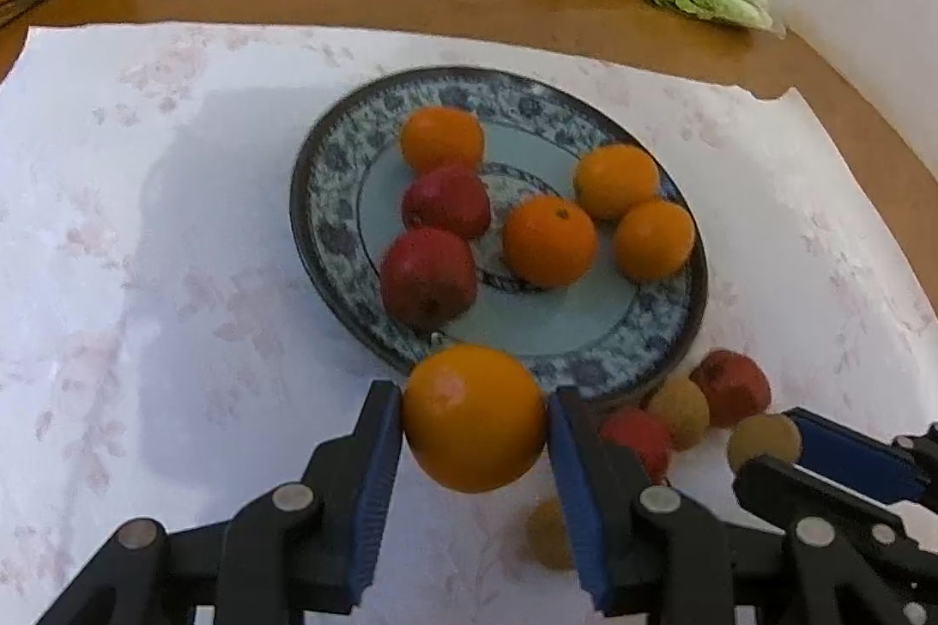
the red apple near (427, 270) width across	3.1 cm
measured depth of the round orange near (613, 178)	21.5 cm
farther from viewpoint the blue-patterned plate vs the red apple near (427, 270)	The blue-patterned plate
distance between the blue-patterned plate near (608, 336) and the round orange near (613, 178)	6.7 cm
